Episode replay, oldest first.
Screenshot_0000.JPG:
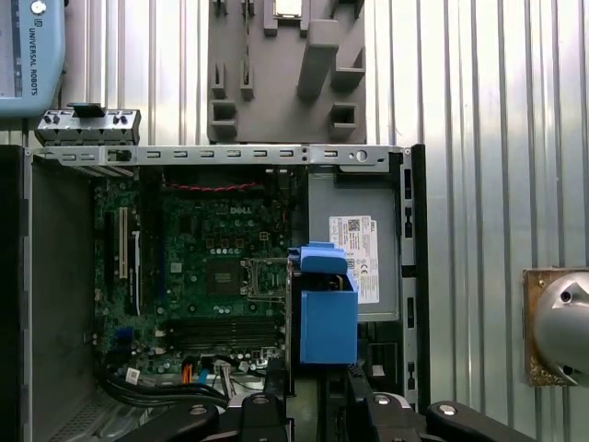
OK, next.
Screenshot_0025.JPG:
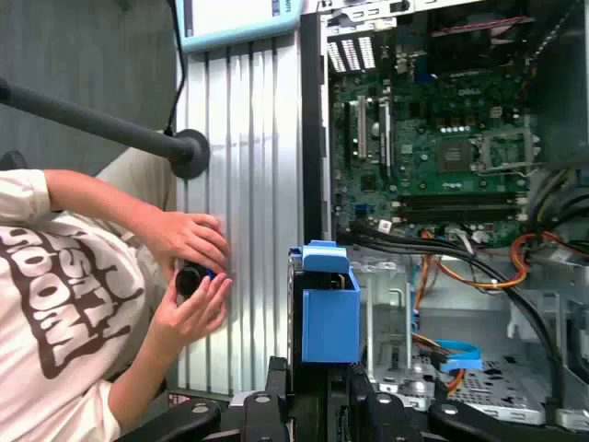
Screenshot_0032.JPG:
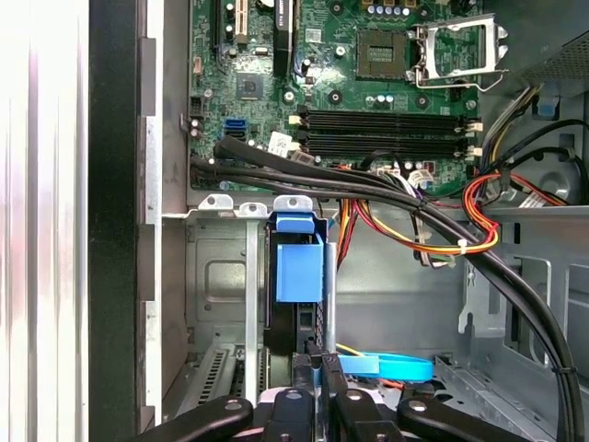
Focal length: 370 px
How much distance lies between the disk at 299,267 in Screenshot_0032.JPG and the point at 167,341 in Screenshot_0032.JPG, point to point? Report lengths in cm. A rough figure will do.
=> 13 centimeters
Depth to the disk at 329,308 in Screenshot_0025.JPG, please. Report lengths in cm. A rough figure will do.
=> 12 centimeters
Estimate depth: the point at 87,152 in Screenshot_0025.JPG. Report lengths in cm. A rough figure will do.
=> 144 centimeters
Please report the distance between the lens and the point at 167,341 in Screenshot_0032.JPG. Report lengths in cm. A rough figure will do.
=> 24 centimeters
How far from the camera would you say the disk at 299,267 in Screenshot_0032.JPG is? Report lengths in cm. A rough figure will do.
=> 16 centimeters
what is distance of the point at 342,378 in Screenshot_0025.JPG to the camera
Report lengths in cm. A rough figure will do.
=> 13 centimeters
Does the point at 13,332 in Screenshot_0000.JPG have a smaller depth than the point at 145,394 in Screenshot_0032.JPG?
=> no
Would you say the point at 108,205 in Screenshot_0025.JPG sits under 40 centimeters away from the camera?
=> no
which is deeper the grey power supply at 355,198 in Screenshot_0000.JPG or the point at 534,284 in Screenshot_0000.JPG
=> the point at 534,284 in Screenshot_0000.JPG
